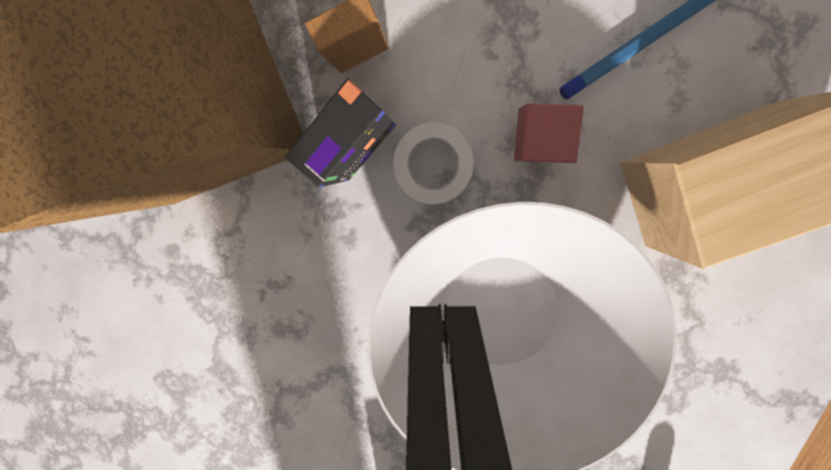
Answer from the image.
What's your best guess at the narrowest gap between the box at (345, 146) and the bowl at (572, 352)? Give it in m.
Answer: 0.055
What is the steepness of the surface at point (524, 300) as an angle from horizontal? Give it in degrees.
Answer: 0
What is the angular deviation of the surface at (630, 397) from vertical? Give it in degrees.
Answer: 33
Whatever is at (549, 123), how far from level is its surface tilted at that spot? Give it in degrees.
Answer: 0
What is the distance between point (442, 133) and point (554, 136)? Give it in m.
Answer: 0.065
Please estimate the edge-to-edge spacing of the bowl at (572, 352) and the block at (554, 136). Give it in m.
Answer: 0.037
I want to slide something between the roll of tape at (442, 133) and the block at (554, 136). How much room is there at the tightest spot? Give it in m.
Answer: 0.028
